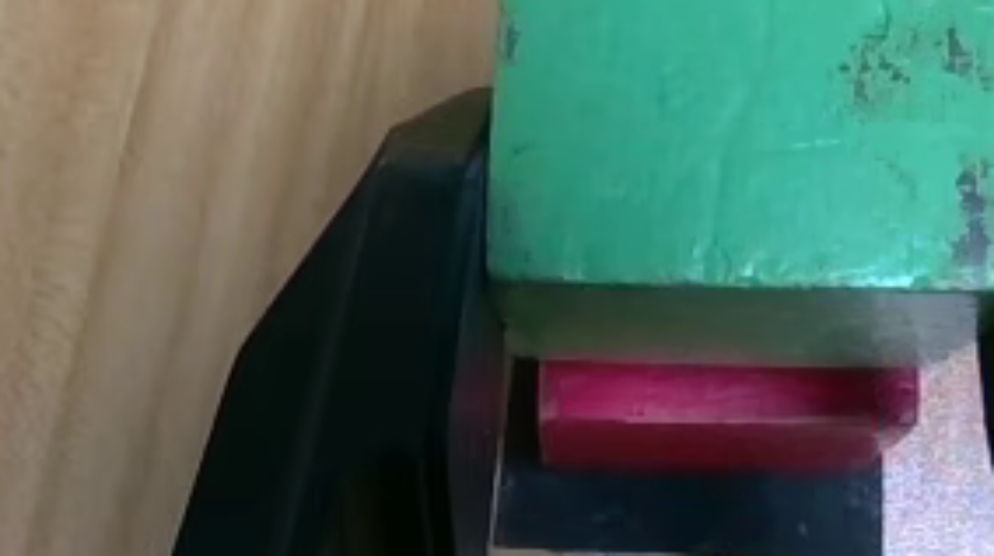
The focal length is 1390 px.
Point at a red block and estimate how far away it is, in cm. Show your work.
Location: (652, 417)
Edge pixels: (537, 415), (915, 422)
Size in the image = sqrt((915 - 537)**2 + (422 - 415)**2) = 378 px
Real size ~ 3.8 cm
Depth = focal length * real size / size in the image = 1390 * 3.8 / 378 = 14.0 cm
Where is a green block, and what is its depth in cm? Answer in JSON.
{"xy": [768, 99], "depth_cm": 9.9}
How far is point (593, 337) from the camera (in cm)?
11.6
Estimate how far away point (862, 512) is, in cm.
17.5
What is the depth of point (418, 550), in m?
0.080
